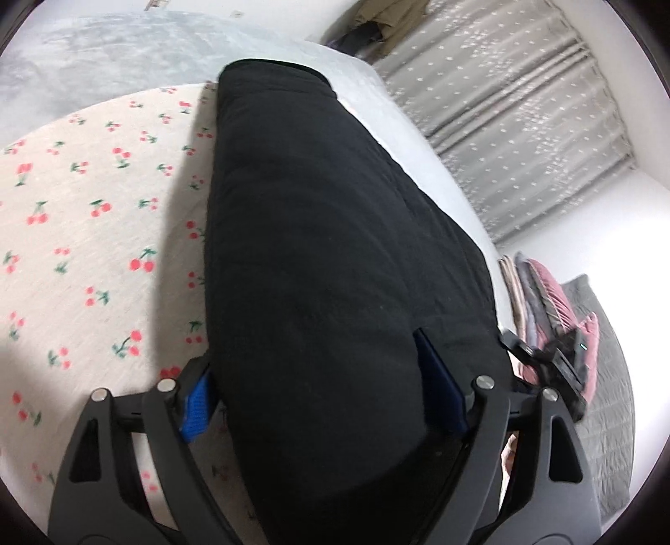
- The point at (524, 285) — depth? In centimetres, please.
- 98.4 cm
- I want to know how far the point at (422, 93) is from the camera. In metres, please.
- 1.729 m
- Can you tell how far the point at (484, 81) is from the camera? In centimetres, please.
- 140.1 cm
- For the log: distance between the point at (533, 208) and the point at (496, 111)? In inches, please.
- 39.2 in
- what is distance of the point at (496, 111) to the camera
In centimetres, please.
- 151.6 cm
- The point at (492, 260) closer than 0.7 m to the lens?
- no
